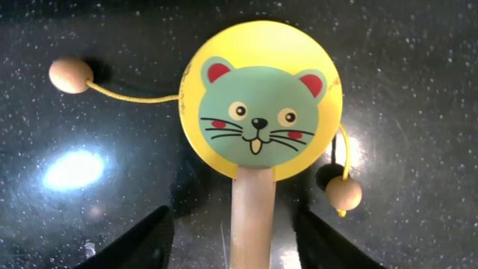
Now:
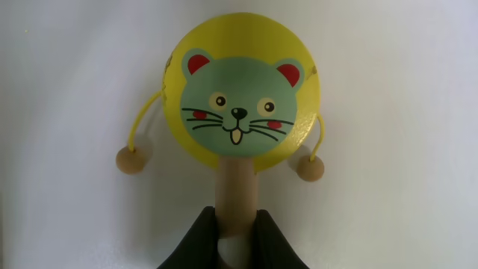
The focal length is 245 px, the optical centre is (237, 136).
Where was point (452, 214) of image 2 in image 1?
out of view
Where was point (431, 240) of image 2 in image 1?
out of view
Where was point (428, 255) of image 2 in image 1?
out of view
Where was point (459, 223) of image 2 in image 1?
out of view
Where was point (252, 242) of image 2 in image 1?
on the gripper
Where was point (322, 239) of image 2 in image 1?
out of view
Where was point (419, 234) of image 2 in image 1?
out of view
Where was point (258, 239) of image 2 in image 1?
on the gripper
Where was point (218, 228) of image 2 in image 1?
on the gripper
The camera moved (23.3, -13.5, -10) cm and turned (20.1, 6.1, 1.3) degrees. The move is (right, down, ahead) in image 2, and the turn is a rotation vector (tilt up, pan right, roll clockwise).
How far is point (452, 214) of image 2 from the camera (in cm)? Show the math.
Same point in image 1: out of view, so can't triangulate
Depth by eye ≈ 12.0 cm
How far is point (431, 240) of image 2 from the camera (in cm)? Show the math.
Same point in image 1: out of view, so can't triangulate
Depth by eye ≈ 11.9 cm
